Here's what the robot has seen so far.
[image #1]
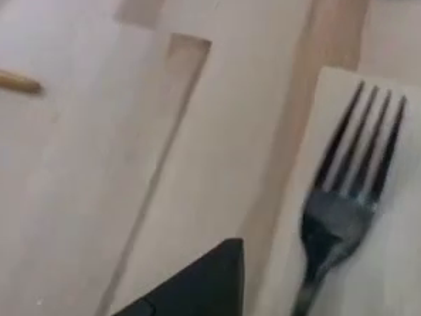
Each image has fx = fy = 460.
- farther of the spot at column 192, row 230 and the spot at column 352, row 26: the spot at column 352, row 26
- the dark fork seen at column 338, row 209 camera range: 0.149 m
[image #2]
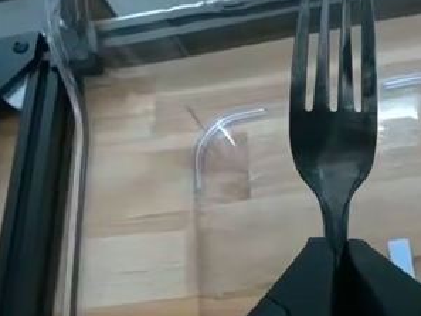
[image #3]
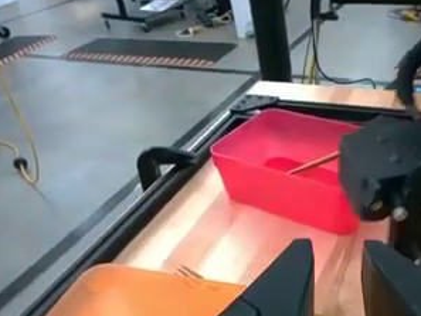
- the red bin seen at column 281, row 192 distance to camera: 0.483 m
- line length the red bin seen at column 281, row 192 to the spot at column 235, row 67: 2.939 m
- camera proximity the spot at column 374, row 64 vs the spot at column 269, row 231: the spot at column 269, row 231
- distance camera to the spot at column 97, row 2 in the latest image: 5.440 m
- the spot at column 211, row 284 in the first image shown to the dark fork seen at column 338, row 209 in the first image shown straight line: 0.081 m
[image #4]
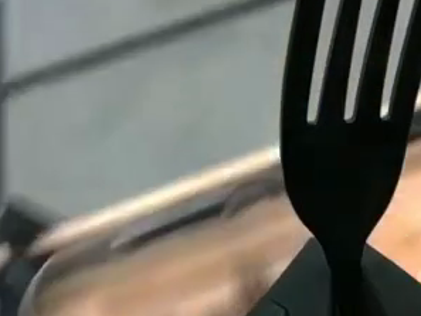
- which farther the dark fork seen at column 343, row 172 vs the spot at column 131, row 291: the spot at column 131, row 291
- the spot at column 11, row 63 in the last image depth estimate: 1.827 m
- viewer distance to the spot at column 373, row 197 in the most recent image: 0.090 m
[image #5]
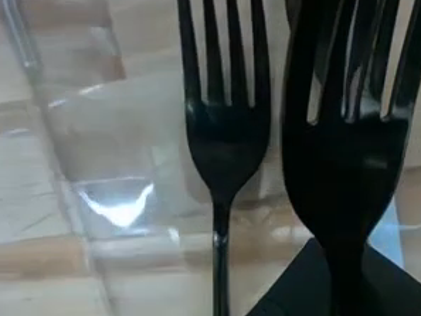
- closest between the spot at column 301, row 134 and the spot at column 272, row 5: the spot at column 301, row 134
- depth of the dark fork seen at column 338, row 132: 0.089 m
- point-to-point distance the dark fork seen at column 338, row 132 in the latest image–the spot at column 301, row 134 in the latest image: 0.007 m
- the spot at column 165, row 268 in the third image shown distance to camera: 0.476 m
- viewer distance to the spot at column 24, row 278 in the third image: 1.814 m
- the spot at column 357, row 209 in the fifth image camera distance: 0.090 m
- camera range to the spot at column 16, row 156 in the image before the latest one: 1.597 m
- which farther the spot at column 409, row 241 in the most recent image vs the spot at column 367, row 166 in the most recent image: the spot at column 409, row 241 in the most recent image
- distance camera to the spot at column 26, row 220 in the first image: 0.165 m
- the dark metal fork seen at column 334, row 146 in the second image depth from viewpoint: 0.107 m
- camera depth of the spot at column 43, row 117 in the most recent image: 0.150 m
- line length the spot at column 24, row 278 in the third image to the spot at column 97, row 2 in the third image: 4.256 m
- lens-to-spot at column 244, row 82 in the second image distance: 0.259 m
